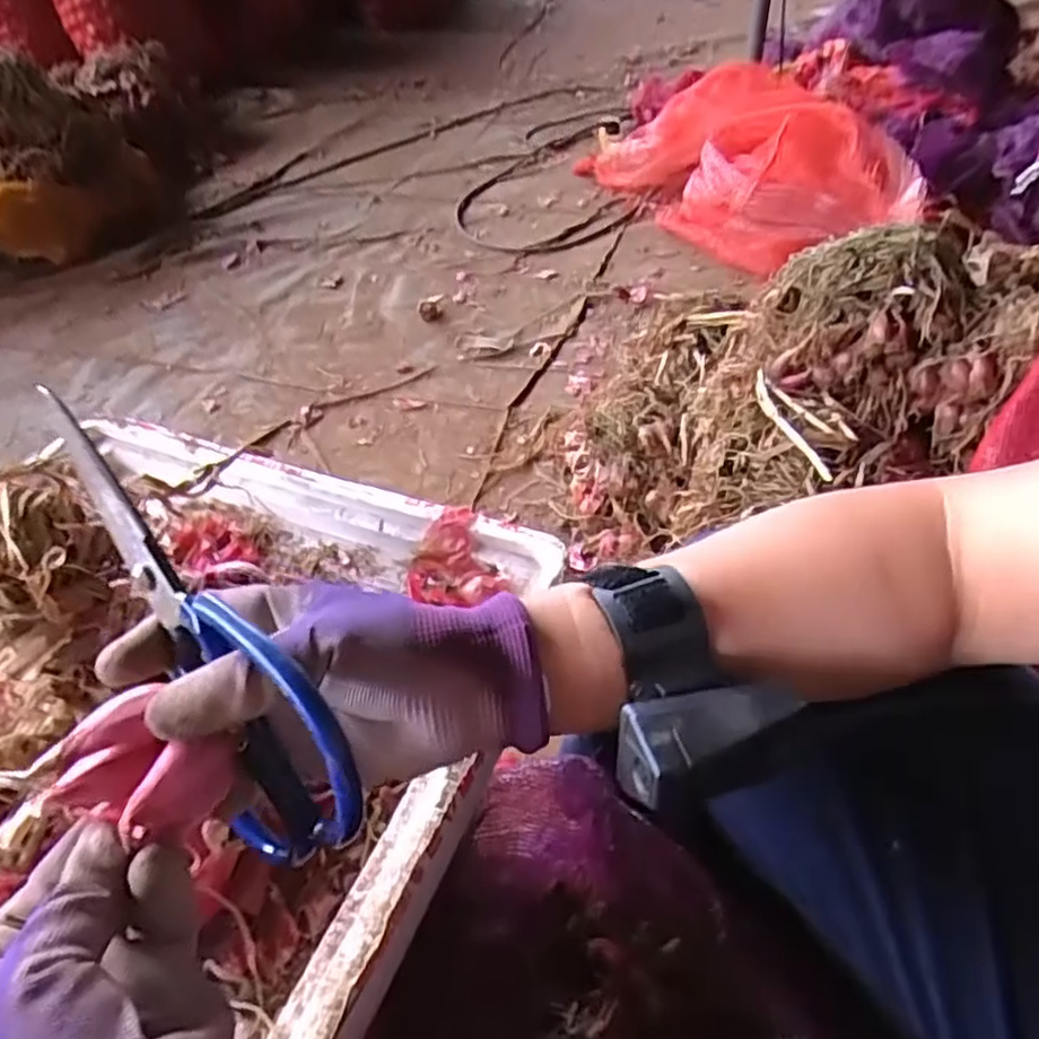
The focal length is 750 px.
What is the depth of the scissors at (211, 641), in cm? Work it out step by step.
Edge pixels: (57, 397), (262, 855)
Actual size parallel to the image plane ~ 18.0 cm
Size in pixels = sqrt((262 - 57)**2 + (855 - 397)**2) = 502 px
Depth = focal length * actual size / size in pixels = 750 * 18.0 / 502 = 26.9 cm
